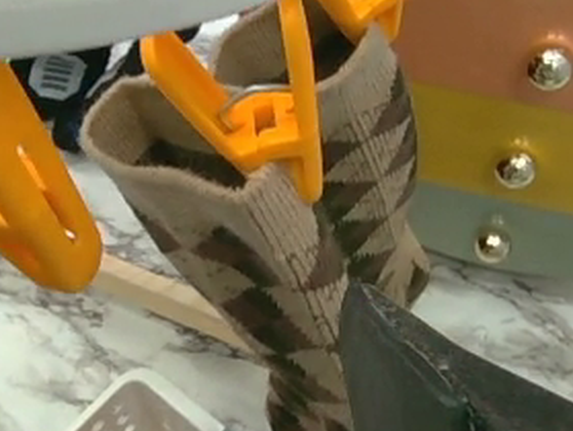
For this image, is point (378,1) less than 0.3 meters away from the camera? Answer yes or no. Yes
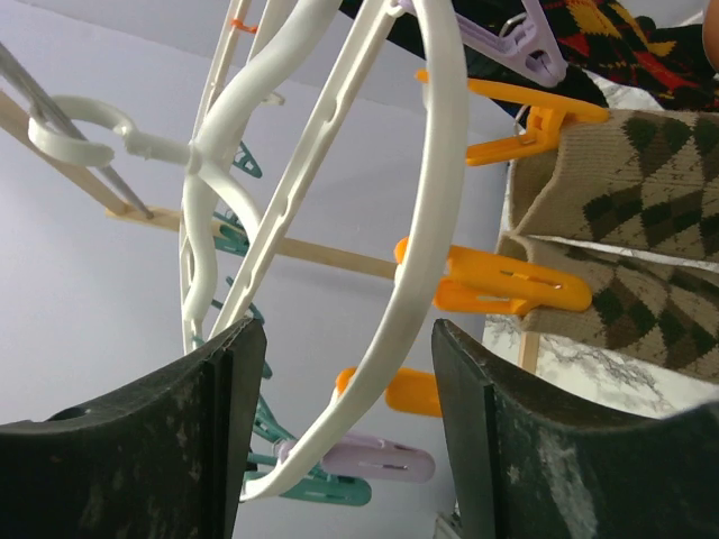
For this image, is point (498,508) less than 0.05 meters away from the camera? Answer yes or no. No
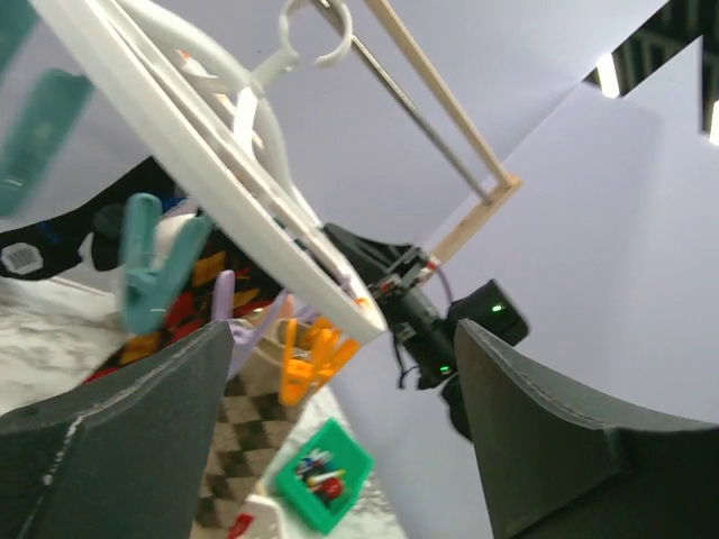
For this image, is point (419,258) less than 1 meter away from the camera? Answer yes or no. Yes
